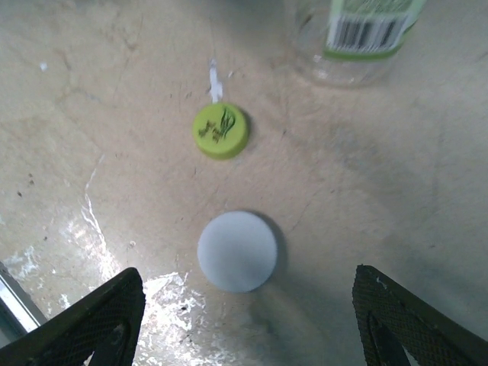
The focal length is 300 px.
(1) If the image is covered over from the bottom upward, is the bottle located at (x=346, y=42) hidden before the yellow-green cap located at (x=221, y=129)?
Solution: no
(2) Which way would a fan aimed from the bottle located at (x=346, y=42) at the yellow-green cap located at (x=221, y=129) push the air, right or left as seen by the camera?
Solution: left
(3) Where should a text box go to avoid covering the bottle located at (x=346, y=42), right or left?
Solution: left
